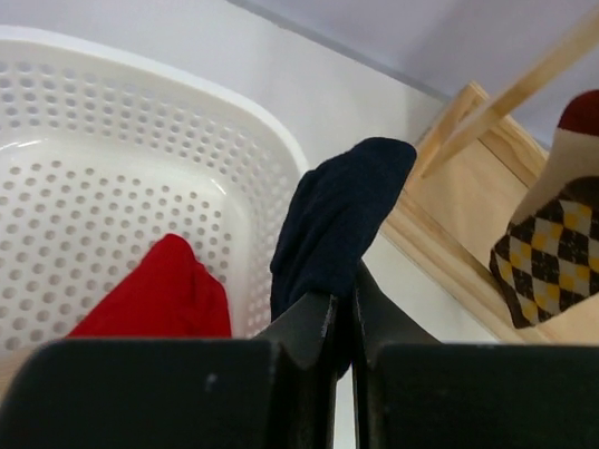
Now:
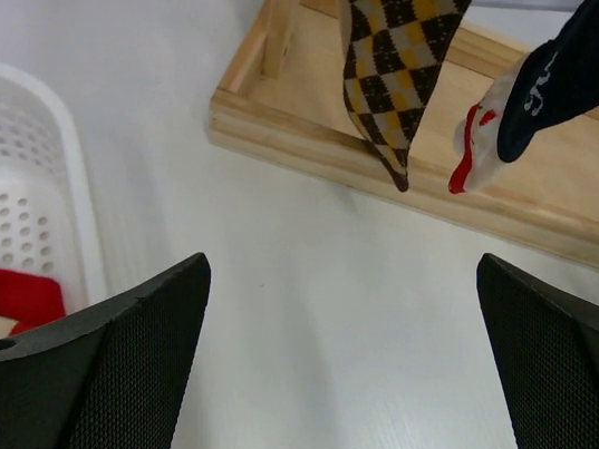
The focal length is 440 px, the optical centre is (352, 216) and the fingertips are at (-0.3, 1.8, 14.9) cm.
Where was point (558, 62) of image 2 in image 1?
out of view
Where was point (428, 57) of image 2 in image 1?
out of view
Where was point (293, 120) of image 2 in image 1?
[443, 233]
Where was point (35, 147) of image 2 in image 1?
[252, 179]
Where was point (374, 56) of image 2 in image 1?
[559, 243]
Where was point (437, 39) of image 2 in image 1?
out of view
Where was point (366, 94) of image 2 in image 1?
[534, 261]
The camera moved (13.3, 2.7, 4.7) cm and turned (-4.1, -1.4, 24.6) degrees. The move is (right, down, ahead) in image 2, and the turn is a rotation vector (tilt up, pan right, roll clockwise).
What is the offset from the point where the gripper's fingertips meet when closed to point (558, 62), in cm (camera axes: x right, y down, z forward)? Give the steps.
Same point in image 1: out of view, so can't triangulate
Estimated depth ≈ 17.8 cm
Right of the camera = (x - centre x) · depth / focal length = (558 - 352) · 17.8 / 440 = 8.3 cm
Down from the camera = (y - centre y) · depth / focal length = (62 - 216) · 17.8 / 440 = -6.2 cm
Offset = (right, down, depth) - fingertips = (8.3, -6.2, 17.8) - (-0.3, 1.8, 14.9) = (8.6, -8.0, 2.9) cm
Would the fingertips close on that exact spot? no
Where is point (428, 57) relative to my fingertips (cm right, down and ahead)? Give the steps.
Same point in image 1: out of view, so can't triangulate
Estimated depth ≈ 23.5 cm
Right of the camera = (x - centre x) · depth / focal length = (428 - 352) · 23.5 / 440 = 4.1 cm
Down from the camera = (y - centre y) · depth / focal length = (57 - 216) · 23.5 / 440 = -8.5 cm
Offset = (right, down, depth) - fingertips = (4.1, -8.5, 23.5) - (-0.3, 1.8, 14.9) = (4.4, -10.3, 8.6) cm
Would the fingertips close on that exact spot? no
